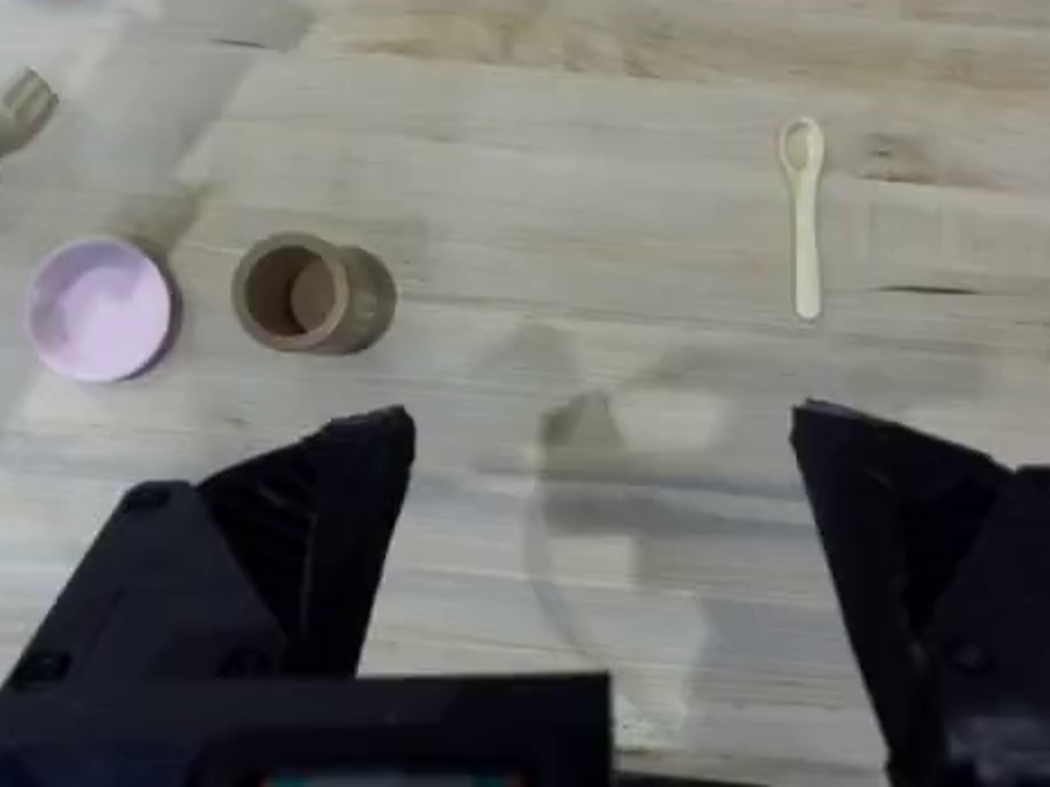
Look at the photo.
> Would the container @ (311, 293) go between two walls 30 millimeters apart? (yes/no)
no
> Please tell me how long the container @ (311, 293) is.
It comes to about 81 millimeters.
> Range to the plate @ (97, 309)?
I'd estimate 457 millimeters.
> Give me the range from the camera to the held fork @ (12, 115).
Depth: 373 millimeters.
